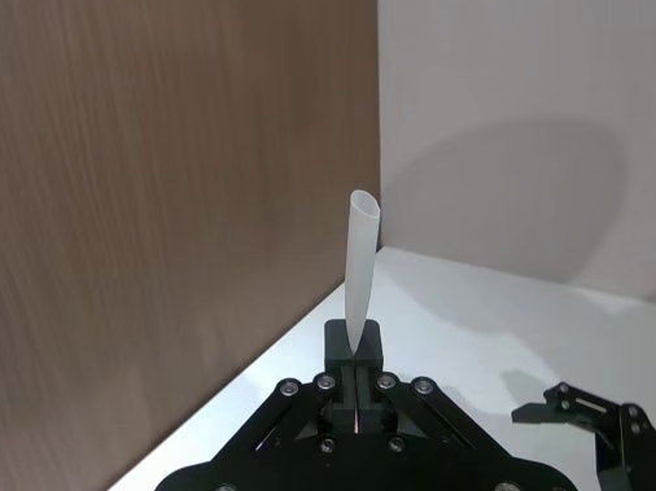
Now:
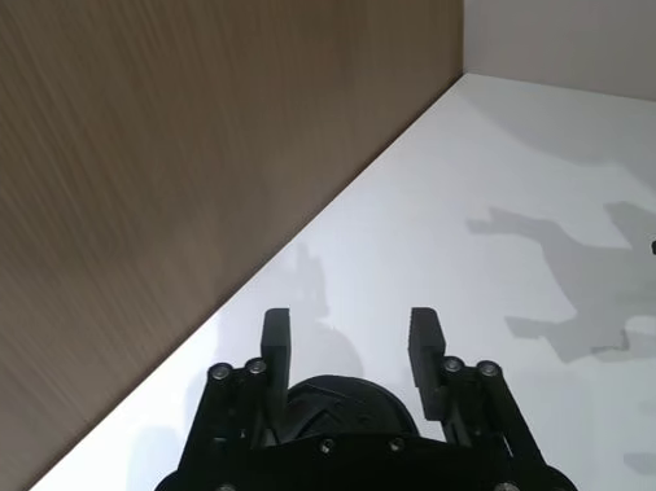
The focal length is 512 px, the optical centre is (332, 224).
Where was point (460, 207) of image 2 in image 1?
hidden
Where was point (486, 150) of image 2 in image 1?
[400, 317]
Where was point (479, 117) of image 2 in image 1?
[395, 285]
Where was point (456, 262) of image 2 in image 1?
hidden
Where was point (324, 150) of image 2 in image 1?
[250, 311]
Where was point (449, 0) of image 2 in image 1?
[370, 185]
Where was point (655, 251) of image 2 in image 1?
[515, 420]
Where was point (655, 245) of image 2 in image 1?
[514, 414]
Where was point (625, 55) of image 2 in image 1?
[516, 239]
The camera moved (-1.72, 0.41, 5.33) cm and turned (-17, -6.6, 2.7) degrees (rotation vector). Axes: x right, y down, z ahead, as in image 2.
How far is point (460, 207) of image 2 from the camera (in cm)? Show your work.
Same point in image 1: hidden, so can't triangulate
Depth by eye ≈ 54.2 cm
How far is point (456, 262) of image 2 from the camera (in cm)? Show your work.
Same point in image 1: hidden, so can't triangulate
Depth by eye ≈ 48.2 cm
